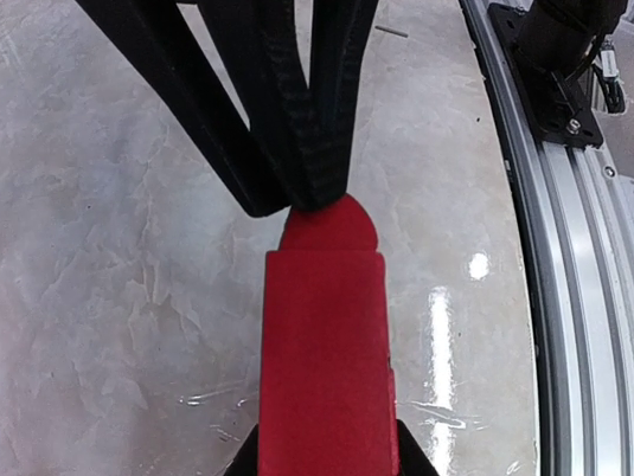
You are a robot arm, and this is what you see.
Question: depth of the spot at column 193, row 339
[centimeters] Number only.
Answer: 20.3

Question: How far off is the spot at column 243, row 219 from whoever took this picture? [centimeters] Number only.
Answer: 23.9

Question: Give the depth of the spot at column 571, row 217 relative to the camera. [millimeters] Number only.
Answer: 256

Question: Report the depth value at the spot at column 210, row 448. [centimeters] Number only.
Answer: 17.7

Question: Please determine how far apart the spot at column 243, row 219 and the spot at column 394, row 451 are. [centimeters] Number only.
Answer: 18.7

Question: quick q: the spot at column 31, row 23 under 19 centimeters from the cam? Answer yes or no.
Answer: No.

